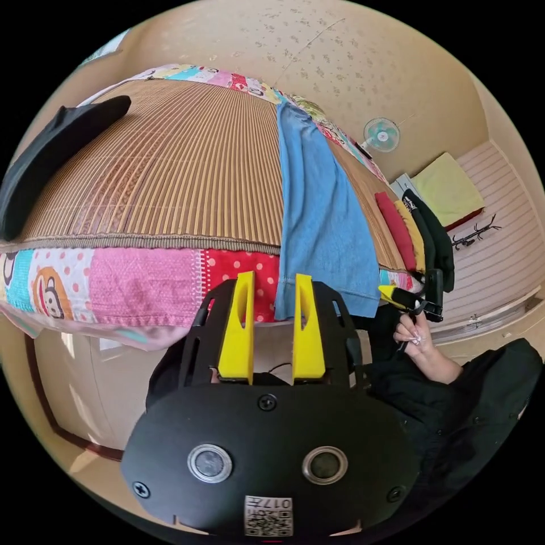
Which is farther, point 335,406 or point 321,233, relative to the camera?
point 321,233

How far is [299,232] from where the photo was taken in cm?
26.1

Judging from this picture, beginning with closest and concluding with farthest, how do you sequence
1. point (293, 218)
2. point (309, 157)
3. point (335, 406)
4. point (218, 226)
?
point (335, 406)
point (218, 226)
point (293, 218)
point (309, 157)

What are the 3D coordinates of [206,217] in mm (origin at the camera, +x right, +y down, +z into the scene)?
(-89, -80, 188)

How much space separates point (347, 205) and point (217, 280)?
0.401 meters

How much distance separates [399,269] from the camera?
0.507m

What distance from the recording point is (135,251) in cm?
13.5

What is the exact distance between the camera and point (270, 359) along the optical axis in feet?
3.137

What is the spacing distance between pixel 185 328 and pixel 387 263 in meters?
0.563

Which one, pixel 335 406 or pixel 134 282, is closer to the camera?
pixel 335 406

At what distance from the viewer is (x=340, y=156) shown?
665mm

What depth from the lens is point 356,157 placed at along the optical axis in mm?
922

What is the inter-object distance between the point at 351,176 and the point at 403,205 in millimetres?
294

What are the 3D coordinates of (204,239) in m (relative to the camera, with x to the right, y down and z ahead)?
(-0.085, -0.048, 0.178)

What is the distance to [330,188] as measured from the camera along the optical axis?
1.229 feet

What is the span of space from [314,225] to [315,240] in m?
0.037

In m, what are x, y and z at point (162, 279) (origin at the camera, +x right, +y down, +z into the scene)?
(-0.118, -0.001, 0.144)

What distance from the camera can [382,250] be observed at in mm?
471

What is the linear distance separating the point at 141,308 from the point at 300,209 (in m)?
0.286

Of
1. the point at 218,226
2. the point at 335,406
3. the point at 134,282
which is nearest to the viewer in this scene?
the point at 335,406

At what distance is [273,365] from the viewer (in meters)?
0.947

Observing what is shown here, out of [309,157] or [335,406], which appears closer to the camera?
[335,406]

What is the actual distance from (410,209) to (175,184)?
91.1 centimetres
